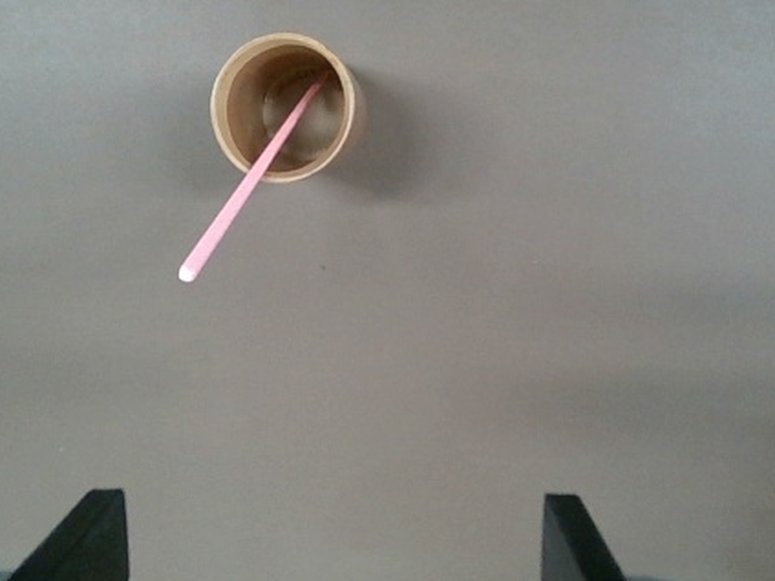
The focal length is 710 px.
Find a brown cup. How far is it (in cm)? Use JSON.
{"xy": [247, 117], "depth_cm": 45.5}
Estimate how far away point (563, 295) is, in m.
0.538
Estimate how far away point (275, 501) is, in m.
0.577
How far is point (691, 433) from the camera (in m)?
0.556
